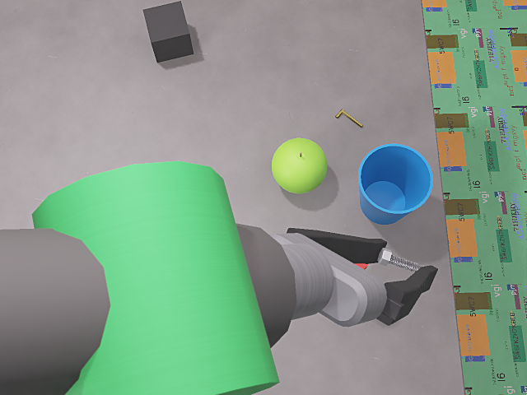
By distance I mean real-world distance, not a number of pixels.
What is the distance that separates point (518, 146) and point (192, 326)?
153.2cm

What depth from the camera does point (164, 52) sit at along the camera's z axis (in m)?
0.923

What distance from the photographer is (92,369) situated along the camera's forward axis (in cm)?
28.0

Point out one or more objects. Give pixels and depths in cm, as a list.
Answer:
- bolt (389, 258): 55.8 cm
- cup (393, 183): 87.8 cm

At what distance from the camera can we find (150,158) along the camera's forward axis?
2.945 ft

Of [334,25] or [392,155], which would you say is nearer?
[392,155]

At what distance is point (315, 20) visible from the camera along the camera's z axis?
0.962m

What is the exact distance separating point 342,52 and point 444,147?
79.0 centimetres

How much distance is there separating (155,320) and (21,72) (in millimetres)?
754

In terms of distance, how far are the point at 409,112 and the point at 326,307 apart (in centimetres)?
54.2

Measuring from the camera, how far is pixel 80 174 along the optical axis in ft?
2.923

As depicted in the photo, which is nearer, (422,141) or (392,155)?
(392,155)

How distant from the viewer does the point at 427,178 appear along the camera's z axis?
799 mm

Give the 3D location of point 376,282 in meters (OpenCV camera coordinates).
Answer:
(0.072, 0.054, 0.437)

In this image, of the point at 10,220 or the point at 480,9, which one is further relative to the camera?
the point at 480,9

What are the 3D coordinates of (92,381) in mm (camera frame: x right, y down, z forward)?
(-69, 75, 279)

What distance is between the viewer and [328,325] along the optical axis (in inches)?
32.52

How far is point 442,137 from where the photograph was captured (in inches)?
65.69
